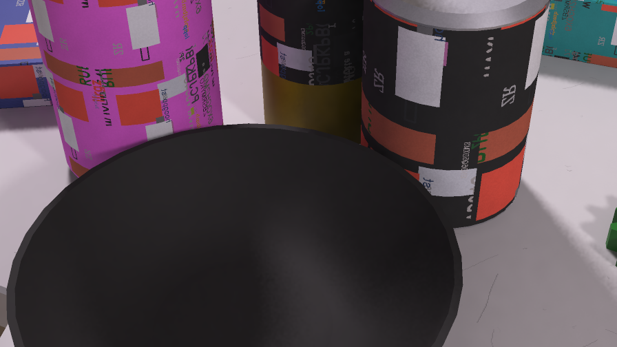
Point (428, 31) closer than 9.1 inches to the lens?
No.
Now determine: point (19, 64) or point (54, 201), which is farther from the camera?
Point (19, 64).
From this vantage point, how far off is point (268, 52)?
17.2 inches.
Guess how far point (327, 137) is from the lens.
15.7 inches.
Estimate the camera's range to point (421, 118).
14.7 inches.
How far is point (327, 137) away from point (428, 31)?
2.9 inches.
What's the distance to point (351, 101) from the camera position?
17.4 inches.
